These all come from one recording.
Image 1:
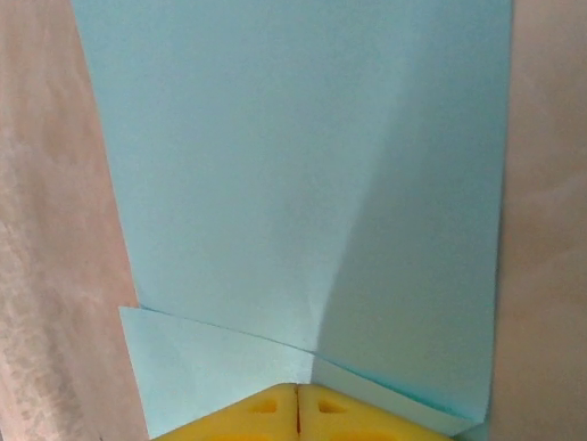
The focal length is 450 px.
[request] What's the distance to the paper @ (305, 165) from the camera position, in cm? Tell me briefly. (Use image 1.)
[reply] 7.8 cm, roughly.
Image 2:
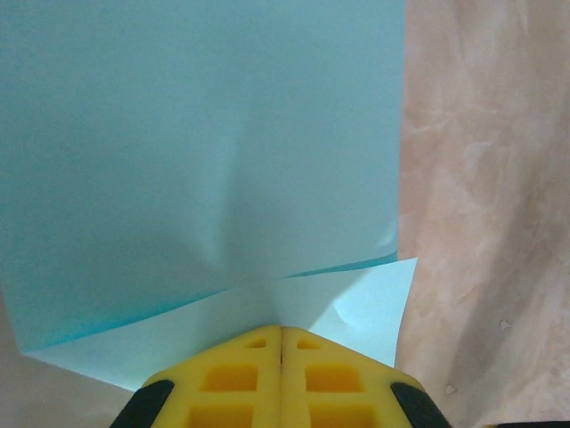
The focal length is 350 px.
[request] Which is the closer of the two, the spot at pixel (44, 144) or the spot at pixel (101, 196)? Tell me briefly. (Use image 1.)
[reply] The spot at pixel (101, 196).
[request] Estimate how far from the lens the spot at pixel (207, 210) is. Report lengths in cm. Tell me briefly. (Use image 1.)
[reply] Somewhere near 10.1 cm.
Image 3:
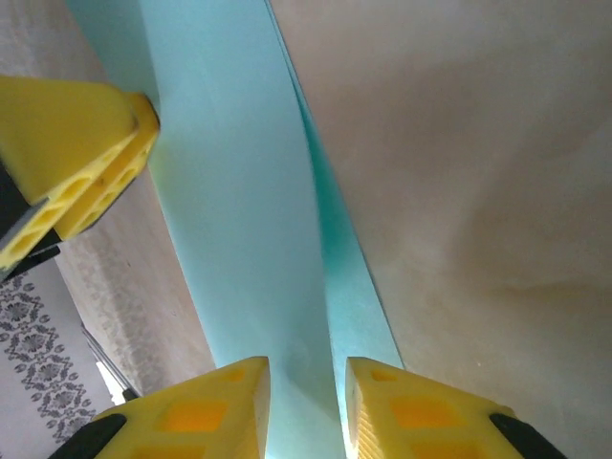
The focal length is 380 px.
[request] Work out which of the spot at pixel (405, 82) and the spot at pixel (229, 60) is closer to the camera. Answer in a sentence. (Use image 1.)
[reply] The spot at pixel (405, 82) is in front.
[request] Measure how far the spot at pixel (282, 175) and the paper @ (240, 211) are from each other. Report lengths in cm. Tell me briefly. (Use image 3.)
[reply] Roughly 2.8 cm.
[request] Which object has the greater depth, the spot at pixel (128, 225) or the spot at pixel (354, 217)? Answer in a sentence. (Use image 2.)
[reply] It's the spot at pixel (354, 217).
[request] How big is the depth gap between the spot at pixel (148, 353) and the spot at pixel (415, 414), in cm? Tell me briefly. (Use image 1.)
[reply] 7.1 cm more distance.
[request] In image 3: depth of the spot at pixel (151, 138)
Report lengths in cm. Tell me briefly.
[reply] 14.0 cm from the camera.
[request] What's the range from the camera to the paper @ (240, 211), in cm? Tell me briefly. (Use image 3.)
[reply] Somewhere near 12.0 cm.
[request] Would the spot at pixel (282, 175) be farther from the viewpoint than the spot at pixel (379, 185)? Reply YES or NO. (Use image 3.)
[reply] YES.
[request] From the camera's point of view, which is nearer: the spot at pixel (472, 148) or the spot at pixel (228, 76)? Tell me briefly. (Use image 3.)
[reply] Should be the spot at pixel (472, 148).
